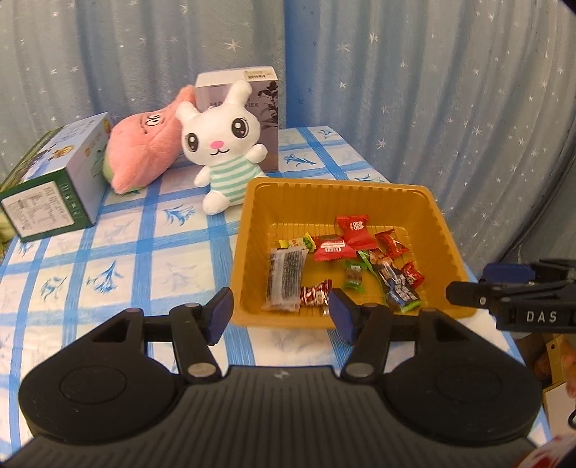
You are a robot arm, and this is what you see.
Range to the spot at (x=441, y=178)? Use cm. 80.7cm
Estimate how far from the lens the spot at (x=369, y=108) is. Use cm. 61.7cm
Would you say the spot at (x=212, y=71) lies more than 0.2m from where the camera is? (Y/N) Y
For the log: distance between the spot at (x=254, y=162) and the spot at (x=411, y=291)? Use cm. 28.9cm
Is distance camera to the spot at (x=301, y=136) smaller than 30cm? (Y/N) N
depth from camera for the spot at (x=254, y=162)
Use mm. 397mm
